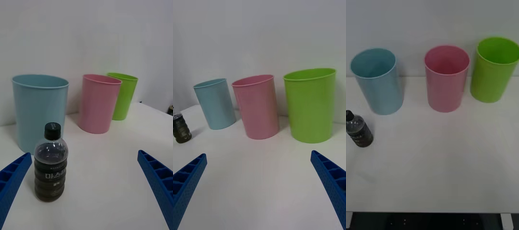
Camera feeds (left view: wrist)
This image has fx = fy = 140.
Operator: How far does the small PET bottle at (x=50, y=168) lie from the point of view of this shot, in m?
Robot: 0.267m
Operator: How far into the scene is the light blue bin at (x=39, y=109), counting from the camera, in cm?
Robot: 37.1cm
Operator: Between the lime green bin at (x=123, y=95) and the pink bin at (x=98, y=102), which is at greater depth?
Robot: The lime green bin
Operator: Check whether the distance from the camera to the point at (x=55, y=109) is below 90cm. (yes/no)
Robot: Yes
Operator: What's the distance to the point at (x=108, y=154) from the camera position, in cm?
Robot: 47.9cm
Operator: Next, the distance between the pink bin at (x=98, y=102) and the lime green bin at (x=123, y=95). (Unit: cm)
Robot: 20.0cm
